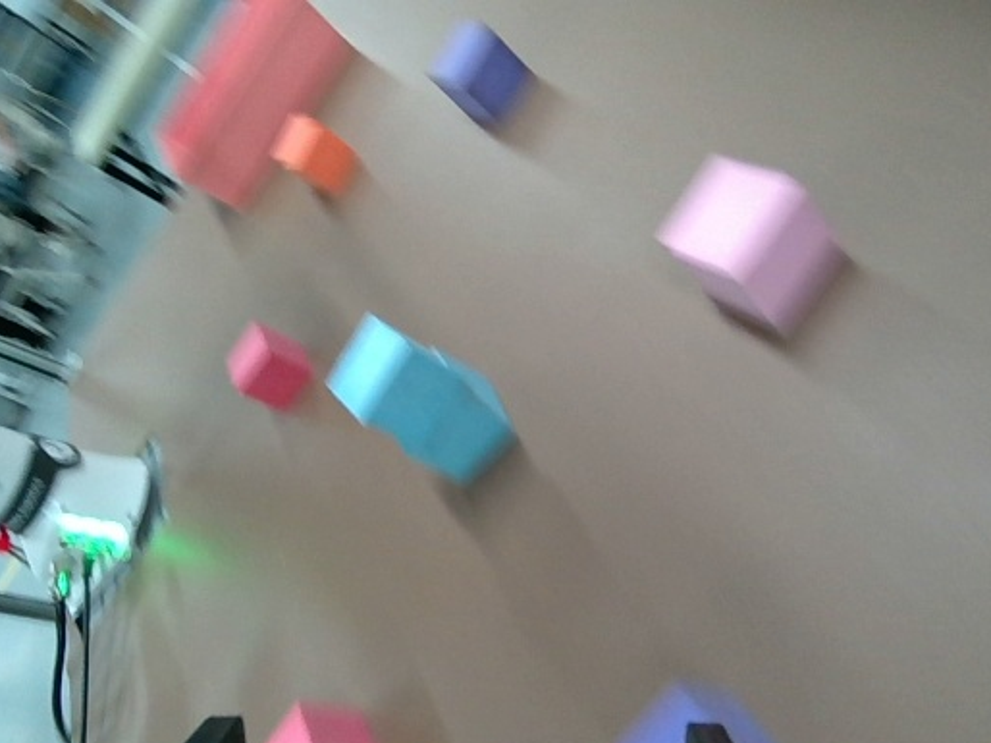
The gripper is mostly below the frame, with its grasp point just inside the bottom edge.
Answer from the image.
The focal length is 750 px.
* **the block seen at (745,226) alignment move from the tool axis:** Right: 13.5 cm and up: 16.1 cm
